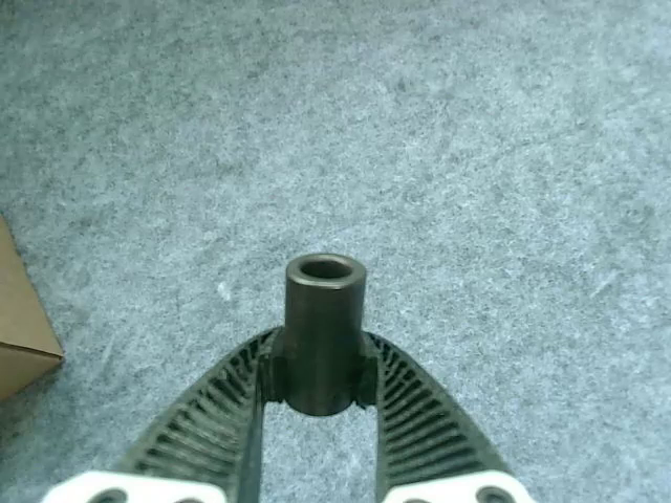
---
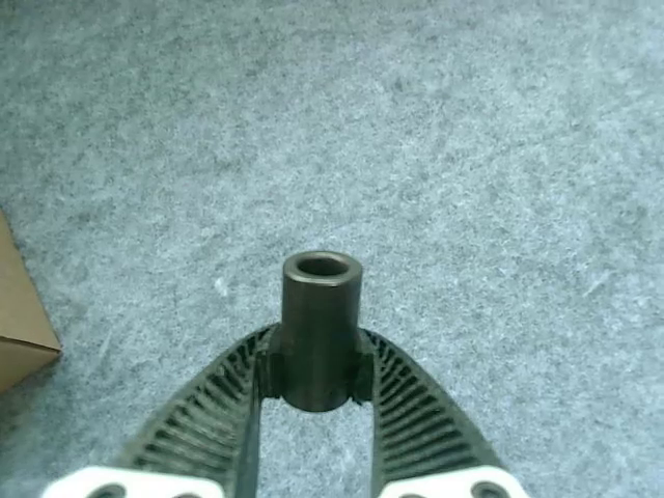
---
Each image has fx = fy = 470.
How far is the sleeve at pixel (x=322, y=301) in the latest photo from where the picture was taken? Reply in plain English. Roughly 10.5 cm from the viewpoint.
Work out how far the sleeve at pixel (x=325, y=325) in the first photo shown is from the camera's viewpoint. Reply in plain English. Around 10.7 cm.
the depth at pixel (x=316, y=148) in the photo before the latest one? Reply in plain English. I'd say 22.5 cm.
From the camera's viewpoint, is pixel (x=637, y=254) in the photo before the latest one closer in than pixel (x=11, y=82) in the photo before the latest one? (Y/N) Y
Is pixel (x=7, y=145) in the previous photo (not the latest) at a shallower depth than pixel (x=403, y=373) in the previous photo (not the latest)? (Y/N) N
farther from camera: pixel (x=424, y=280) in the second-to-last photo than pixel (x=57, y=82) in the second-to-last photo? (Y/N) N
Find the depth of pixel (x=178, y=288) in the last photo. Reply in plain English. Depth: 20.5 cm.
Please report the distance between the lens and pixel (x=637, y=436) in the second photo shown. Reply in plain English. 17.1 cm from the camera.
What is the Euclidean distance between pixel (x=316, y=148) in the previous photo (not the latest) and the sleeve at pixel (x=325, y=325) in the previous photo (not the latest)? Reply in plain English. About 13.6 cm, straight-line.
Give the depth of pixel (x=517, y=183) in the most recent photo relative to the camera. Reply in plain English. 21.0 cm, roughly.
